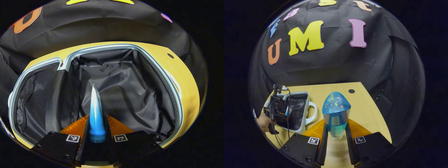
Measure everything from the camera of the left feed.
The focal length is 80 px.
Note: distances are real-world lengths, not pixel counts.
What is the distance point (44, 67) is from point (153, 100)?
1.153ft

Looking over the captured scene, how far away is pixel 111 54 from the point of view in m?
0.23

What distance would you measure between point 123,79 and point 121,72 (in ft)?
0.09

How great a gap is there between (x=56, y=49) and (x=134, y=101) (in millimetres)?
501

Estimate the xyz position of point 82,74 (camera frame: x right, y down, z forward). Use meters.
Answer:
(-0.085, -0.032, 0.206)

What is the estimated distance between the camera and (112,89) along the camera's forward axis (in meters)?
0.19

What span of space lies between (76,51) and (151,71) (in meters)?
0.22

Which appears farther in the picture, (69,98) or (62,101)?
(69,98)

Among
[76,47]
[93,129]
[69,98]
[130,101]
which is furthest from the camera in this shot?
[76,47]

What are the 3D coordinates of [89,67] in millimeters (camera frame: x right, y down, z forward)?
(-71, -61, 229)

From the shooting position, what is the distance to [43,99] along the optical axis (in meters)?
0.13

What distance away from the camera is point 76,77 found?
0.601 ft

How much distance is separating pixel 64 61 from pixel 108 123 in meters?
0.20

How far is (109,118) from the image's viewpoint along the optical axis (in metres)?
0.12

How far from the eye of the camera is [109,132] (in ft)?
0.27

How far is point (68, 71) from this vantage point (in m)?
0.15

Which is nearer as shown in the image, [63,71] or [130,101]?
[63,71]

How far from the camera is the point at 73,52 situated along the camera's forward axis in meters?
0.18

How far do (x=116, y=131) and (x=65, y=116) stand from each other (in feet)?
0.30

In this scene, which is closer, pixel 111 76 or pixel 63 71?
pixel 63 71

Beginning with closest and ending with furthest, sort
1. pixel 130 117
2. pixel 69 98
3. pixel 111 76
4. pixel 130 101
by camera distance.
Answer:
pixel 69 98
pixel 130 117
pixel 130 101
pixel 111 76

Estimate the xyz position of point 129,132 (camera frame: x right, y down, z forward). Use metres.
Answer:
(0.026, 0.071, 0.078)

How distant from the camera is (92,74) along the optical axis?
21.0cm
